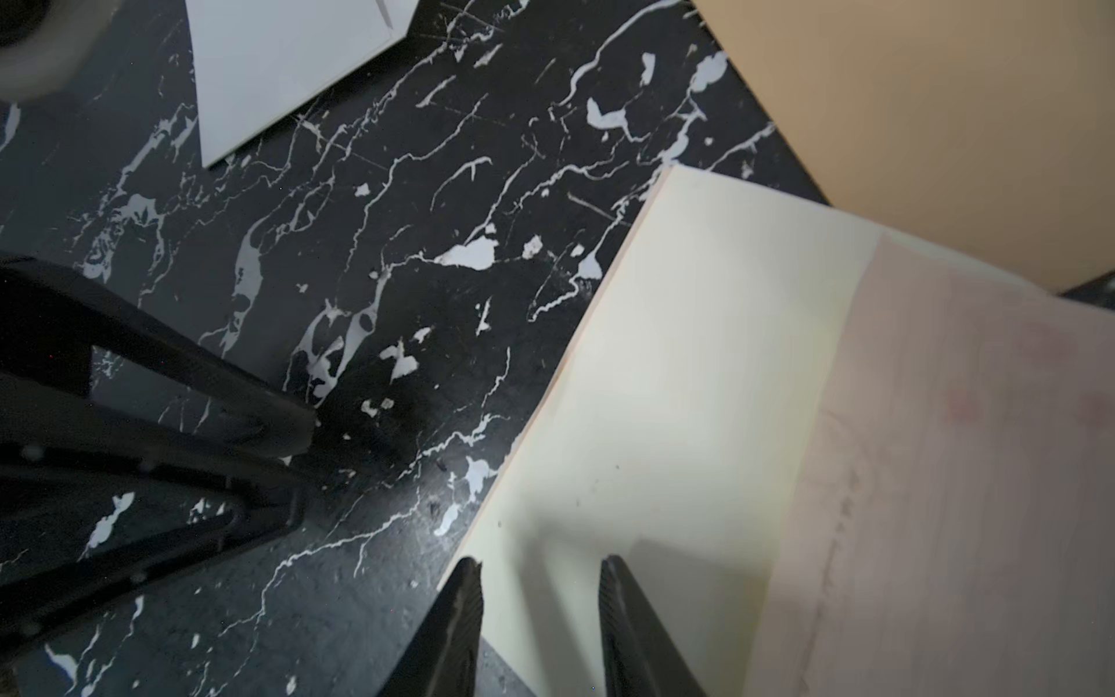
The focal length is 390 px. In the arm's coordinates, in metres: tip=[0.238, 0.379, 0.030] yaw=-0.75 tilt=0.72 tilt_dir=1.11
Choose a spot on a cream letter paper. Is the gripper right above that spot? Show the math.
Cream letter paper: pixel (665, 392)
Where the gripper would land: (557, 556)
Offset right in the image ≈ 0.032 m
Offset up in the image ≈ 0.043 m
Image right, in the arm's axes = (cos(yaw), sin(yaw)) = (cos(-0.75), sin(-0.75)) = (0.732, -0.682)
Image up, in the arm's axes = (-sin(yaw), cos(yaw)) = (0.682, 0.732)
Move = offset right * image right + offset up * image up = 0.032 * (0.732, -0.682) + 0.043 * (0.682, 0.732) = (0.053, 0.010) m
New position = tip + move = (0.238, 0.379) + (0.053, 0.010) = (0.291, 0.389) m
Distance to move = sqrt(0.053^2 + 0.010^2) = 0.054 m
Lined up (within 0.02 m)? 0.054 >= 0.02, so no
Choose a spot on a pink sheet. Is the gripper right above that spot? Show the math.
Pink sheet: pixel (966, 482)
Where the gripper would land: (557, 556)
Offset right in the image ≈ 0.098 m
Offset up in the image ≈ 0.022 m
Image right, in the arm's axes = (cos(yaw), sin(yaw)) = (cos(-0.75), sin(-0.75)) = (0.732, -0.682)
Image up, in the arm's axes = (-sin(yaw), cos(yaw)) = (0.682, 0.732)
Move = offset right * image right + offset up * image up = 0.098 * (0.732, -0.682) + 0.022 * (0.682, 0.732) = (0.087, -0.051) m
New position = tip + move = (0.238, 0.379) + (0.087, -0.051) = (0.325, 0.328) m
Distance to move = sqrt(0.087^2 + (-0.051)^2) = 0.101 m
Lined up (within 0.02 m)? 0.101 >= 0.02, so no
